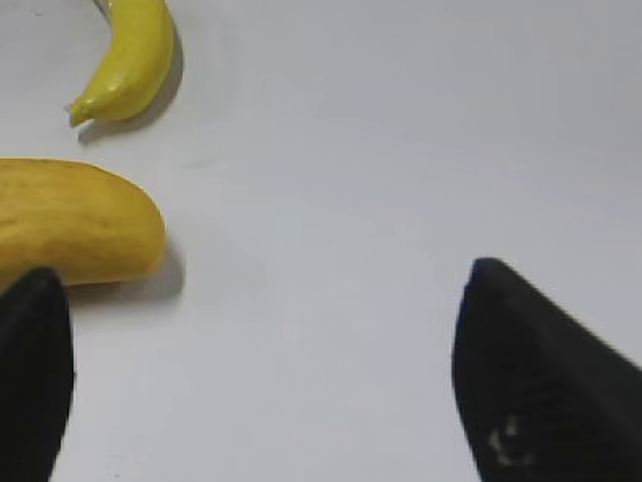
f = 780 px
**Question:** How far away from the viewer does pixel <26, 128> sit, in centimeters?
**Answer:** Depth: 41.4 centimeters.

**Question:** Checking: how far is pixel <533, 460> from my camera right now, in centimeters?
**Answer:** 10.0 centimeters, roughly.

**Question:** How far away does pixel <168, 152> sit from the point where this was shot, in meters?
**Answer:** Depth: 0.414 meters.

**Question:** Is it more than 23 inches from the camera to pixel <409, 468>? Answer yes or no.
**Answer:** No

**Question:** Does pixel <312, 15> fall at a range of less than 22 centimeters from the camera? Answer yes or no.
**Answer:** No

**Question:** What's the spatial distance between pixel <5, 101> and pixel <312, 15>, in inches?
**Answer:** Just about 7.4 inches.

